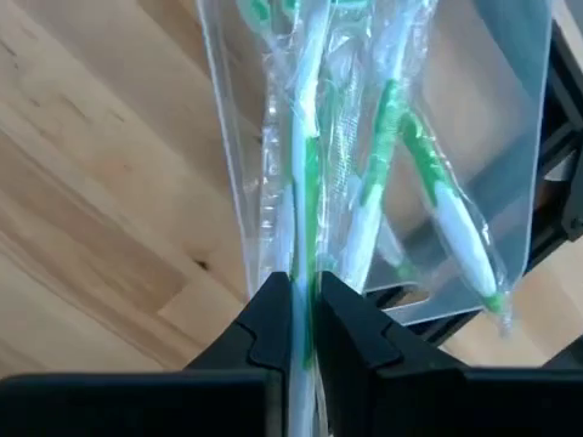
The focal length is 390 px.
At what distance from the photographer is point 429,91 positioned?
242 millimetres

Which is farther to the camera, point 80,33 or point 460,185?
point 460,185

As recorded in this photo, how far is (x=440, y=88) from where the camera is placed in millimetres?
243

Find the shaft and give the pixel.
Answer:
[301, 260]

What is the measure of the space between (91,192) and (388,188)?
7.15 inches

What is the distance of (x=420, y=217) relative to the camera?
267 millimetres

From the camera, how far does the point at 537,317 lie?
1.070 ft

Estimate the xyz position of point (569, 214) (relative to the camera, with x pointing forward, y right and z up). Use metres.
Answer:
(0.266, 0.181, 0.003)

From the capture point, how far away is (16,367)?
25.0 centimetres

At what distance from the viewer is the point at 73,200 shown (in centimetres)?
22.1

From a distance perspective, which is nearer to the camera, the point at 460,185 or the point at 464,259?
the point at 464,259

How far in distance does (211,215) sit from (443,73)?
16.4 centimetres

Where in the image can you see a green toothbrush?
(299, 182)

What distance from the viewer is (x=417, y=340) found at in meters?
0.067

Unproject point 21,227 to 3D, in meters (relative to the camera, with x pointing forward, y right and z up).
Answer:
(0.220, -0.159, -0.005)

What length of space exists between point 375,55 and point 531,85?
130 millimetres

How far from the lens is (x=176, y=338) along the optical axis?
0.876 feet

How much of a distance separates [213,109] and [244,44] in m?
0.039

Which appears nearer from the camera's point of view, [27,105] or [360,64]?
[360,64]
